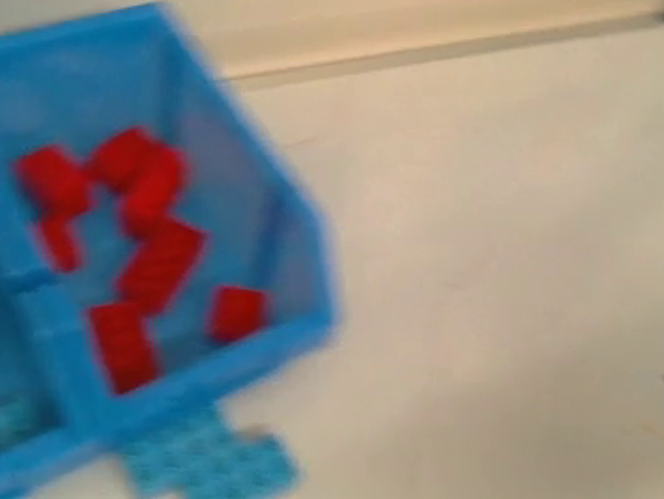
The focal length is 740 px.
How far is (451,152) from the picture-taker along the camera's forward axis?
2.095ft

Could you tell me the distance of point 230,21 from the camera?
61.4 centimetres

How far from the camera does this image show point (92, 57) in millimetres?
490

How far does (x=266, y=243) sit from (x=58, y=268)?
0.14 m

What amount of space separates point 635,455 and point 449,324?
6.21 inches

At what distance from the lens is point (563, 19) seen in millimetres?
800

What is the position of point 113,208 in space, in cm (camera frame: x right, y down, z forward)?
(-15.4, -2.8, 53.0)

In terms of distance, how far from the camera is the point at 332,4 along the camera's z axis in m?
0.65

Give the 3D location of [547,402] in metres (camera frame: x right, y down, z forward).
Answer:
(0.152, 0.108, 0.506)

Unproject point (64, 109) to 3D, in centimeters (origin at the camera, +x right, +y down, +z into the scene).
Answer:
(-17.8, -9.3, 50.6)

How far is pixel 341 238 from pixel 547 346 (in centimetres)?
17.3

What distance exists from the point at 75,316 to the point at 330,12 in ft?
1.31

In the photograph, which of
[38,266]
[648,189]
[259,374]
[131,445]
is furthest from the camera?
[648,189]

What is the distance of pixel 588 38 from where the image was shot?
787mm

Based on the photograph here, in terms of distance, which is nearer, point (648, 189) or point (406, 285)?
point (406, 285)

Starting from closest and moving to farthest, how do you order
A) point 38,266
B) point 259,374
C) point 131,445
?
point 38,266, point 131,445, point 259,374

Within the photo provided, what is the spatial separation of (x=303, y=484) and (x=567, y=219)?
1.073 ft

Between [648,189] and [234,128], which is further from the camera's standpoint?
[648,189]

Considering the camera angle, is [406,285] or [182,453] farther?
[406,285]

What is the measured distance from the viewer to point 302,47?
67.2 cm

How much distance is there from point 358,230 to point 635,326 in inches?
9.01

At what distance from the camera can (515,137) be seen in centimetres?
66.7

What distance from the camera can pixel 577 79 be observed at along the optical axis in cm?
73.9
